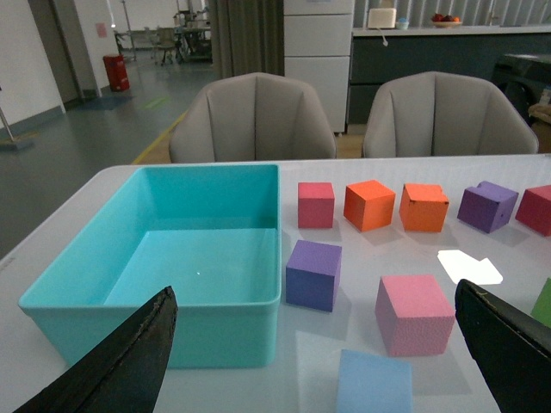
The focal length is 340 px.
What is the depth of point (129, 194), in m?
0.52
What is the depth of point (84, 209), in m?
0.66
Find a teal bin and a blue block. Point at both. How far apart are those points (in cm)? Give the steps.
Teal bin: at (195, 230), depth ≈ 57.8 cm
Blue block: at (374, 382), depth ≈ 27.1 cm
Difference across the image ≈ 23.6 cm
Depth difference = 57.8 − 27.1 = 30.7 cm
Distance = √(difference across the image² + depth difference²) = √(23.6² + 30.7²) = 38.7 cm
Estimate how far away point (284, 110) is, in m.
0.99
